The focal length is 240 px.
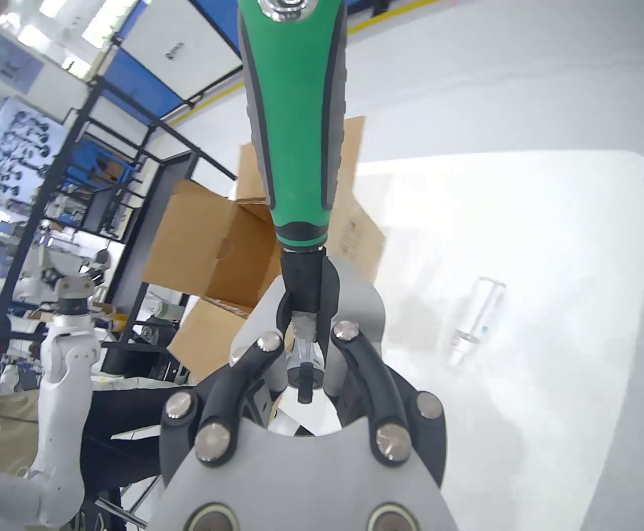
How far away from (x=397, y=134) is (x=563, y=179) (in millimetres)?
1225

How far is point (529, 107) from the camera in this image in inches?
40.14

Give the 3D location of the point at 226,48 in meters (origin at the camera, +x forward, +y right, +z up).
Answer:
(2.381, -0.905, 2.251)

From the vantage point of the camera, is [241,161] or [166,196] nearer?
[241,161]

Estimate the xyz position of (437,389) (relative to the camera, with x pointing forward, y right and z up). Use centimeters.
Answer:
(37.4, 19.4, -19.7)

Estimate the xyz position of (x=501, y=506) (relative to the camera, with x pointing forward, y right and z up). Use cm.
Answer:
(28.6, 24.8, -31.7)

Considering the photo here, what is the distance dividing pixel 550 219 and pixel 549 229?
0.017 meters

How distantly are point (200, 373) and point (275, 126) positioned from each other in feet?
1.417

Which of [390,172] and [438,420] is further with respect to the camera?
[390,172]

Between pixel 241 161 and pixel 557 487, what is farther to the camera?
pixel 241 161

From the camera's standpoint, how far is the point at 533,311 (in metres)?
0.333

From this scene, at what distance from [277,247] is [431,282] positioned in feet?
1.232

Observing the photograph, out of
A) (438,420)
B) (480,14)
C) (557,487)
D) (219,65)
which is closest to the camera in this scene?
(438,420)

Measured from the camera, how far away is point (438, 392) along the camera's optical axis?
14.66 inches

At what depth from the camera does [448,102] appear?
1.265 m

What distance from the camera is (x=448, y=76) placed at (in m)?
1.312

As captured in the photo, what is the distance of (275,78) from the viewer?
68 mm

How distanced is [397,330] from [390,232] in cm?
19.5

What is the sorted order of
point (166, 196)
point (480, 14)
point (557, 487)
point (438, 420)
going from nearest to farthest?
1. point (438, 420)
2. point (557, 487)
3. point (166, 196)
4. point (480, 14)

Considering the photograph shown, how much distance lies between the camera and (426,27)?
1.509m

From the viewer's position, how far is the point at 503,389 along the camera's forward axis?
0.328 metres

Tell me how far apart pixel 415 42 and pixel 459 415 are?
2.147 meters

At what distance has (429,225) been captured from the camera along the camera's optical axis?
45.6 centimetres
